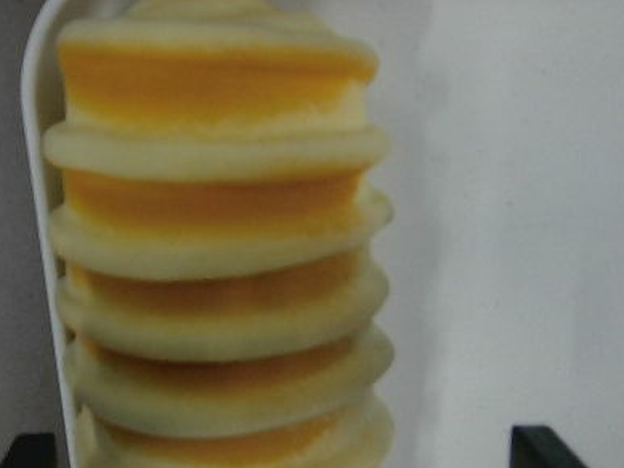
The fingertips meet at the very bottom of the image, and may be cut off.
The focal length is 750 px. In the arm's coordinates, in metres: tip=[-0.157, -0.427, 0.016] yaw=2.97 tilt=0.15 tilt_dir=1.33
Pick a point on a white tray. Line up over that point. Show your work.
White tray: at (552, 40)
Where the gripper would land: (277, 446)
Gap right in the picture ≈ 0.059 m
Gap up in the picture ≈ 0.083 m
Picture right, in the arm's axes = (cos(yaw), sin(yaw)) = (cos(2.97), sin(2.97)) = (-0.985, 0.171)
Picture up, in the arm's axes = (-sin(yaw), cos(yaw)) = (-0.171, -0.985)
Move = gap right × picture right + gap up × picture up = 0.059 × (-0.985, 0.171) + 0.083 × (-0.171, -0.985) = (-0.072, -0.072) m
Goal = tip + move = (-0.157, -0.427) + (-0.072, -0.072) = (-0.229, -0.499) m
Length of the move = √((-0.072)² + (-0.072)²) = 0.102 m
Already lined up (within 0.02 m)? 0.102 ≥ 0.02, so no
